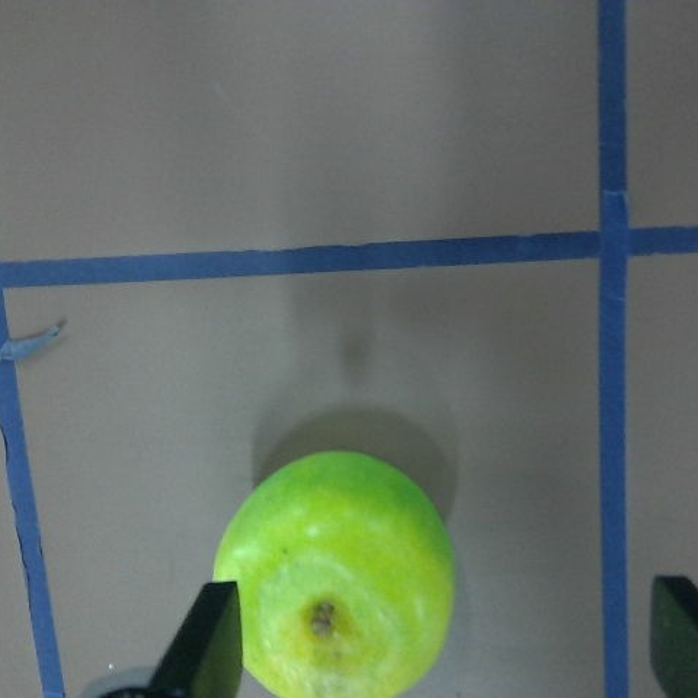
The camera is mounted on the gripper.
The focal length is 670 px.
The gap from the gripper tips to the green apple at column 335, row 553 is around 57 millimetres.
